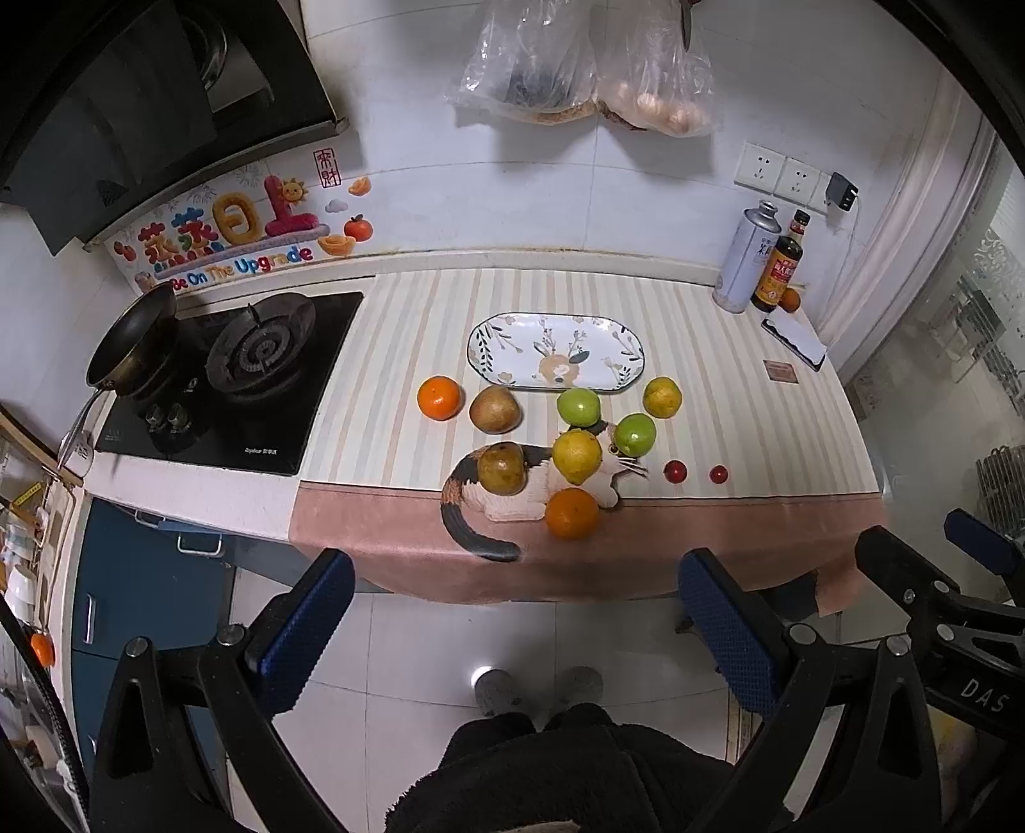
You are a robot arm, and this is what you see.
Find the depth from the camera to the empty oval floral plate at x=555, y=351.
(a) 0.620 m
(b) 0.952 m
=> (a) 0.620 m
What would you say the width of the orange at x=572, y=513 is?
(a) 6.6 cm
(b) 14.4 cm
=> (a) 6.6 cm
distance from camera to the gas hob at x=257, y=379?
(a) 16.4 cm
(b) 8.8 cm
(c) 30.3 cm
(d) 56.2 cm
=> (d) 56.2 cm
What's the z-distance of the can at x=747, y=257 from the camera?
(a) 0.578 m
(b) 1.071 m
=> (a) 0.578 m
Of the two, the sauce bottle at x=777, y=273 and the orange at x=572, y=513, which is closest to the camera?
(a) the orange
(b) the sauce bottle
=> (a) the orange
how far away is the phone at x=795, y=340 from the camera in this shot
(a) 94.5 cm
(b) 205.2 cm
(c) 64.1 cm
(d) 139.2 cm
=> (c) 64.1 cm
